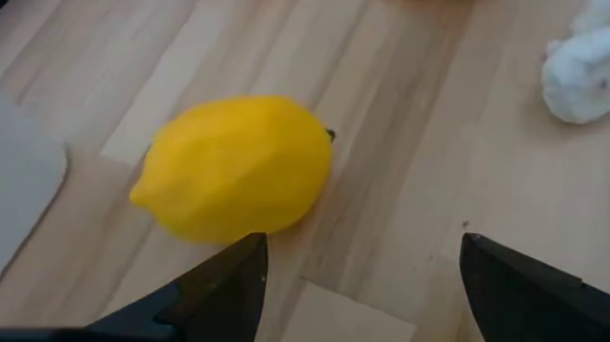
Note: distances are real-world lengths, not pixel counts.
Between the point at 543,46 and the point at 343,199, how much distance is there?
11.3cm

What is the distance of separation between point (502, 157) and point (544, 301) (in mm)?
93

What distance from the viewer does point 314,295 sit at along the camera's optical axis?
0.470 ft

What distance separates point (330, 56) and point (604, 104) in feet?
0.386

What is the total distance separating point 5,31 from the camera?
0.260 meters

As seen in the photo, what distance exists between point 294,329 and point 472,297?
0.069m

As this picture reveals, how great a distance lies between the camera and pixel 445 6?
0.188 meters

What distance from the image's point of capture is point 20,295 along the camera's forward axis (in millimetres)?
173

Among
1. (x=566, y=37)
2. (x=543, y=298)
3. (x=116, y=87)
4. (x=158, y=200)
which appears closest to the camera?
(x=543, y=298)

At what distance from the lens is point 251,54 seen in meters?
0.204

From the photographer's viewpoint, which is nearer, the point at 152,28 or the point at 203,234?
the point at 203,234

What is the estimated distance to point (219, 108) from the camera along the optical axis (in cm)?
13.9

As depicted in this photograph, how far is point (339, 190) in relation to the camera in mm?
159

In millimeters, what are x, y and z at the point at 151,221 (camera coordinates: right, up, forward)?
(-67, -23, 174)

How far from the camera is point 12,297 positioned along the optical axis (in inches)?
6.84

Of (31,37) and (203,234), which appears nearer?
(203,234)

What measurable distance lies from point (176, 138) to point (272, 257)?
58mm

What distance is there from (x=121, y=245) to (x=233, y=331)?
0.113 metres

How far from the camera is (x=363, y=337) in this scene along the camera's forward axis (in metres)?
0.133

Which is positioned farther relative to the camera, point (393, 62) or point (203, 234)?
point (393, 62)

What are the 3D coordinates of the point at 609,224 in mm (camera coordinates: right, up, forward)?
(109, -19, 129)

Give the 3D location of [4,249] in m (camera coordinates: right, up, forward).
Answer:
(-0.131, -0.035, 0.177)

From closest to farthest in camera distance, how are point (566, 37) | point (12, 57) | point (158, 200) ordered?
point (158, 200)
point (566, 37)
point (12, 57)
